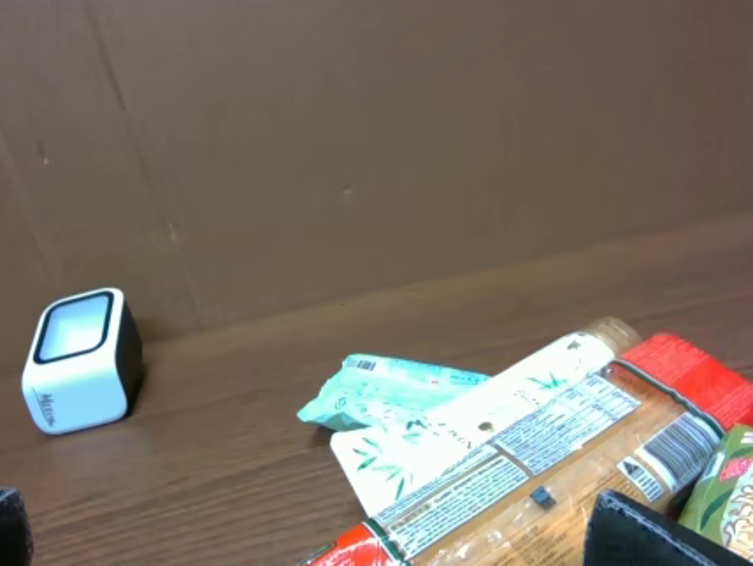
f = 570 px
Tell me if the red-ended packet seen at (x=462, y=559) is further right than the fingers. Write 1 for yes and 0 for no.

1

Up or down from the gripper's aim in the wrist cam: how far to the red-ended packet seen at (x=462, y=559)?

13.0 cm down.

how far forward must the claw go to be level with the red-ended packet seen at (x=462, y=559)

Approx. 10.9 cm.

